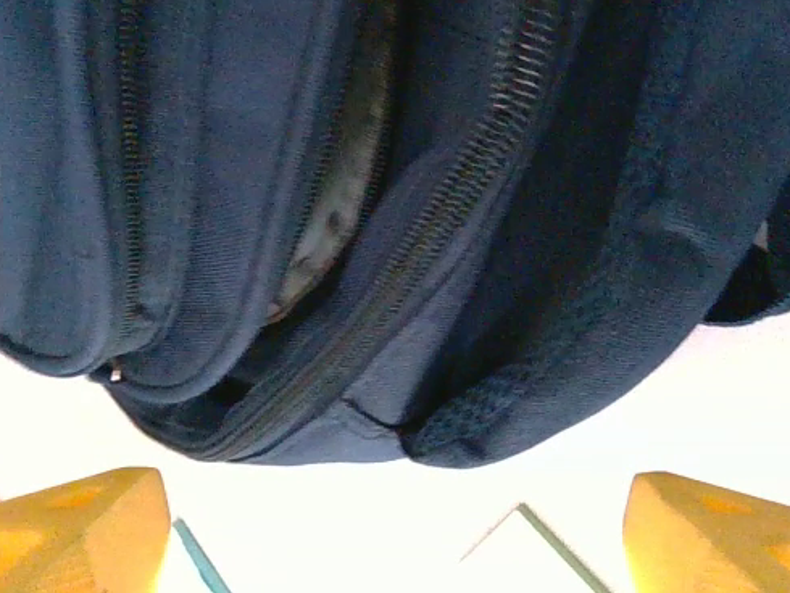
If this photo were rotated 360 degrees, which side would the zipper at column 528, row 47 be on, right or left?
right
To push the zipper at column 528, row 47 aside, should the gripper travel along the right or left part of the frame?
right
